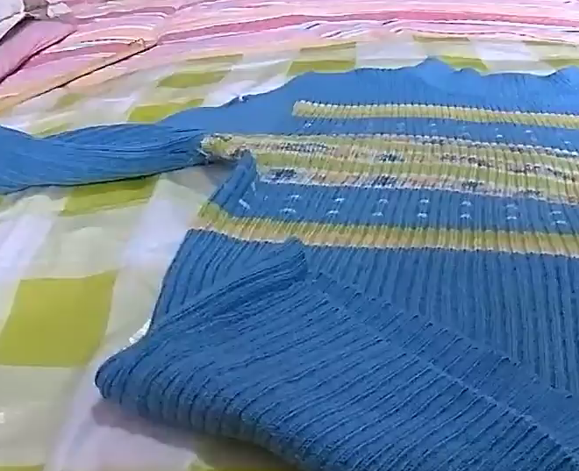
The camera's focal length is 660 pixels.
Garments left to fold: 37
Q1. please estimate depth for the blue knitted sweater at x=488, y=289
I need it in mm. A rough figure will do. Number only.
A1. 263

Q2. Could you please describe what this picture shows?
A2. A blue ribbed sweater with yellowish and patterned stripes lies partly folded on a green and white checked cloth, with pink striped fabric behind it.

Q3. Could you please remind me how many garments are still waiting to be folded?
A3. 37 garments.

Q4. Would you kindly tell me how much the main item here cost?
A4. I'm sorry, but I can't tell its price from a photo.

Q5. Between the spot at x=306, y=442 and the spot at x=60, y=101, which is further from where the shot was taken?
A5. spot at x=60, y=101

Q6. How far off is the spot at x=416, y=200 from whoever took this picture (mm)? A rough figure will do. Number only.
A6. 334

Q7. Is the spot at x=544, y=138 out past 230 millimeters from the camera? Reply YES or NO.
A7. YES

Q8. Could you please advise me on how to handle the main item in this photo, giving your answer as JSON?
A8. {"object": "blue knitted sweater", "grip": "gentle, gathering a fold of fabric", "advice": "Lift it slowly and avoid snagging or stretching the knit."}

